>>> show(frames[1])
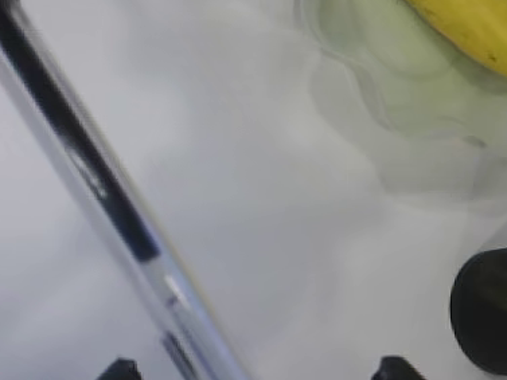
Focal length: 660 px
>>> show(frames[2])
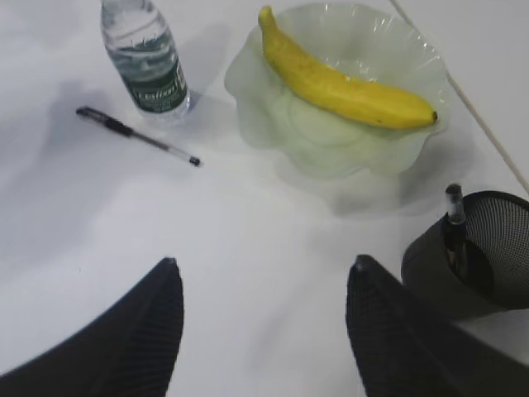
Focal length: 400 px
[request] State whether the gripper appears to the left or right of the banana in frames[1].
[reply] left
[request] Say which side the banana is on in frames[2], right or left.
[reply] right
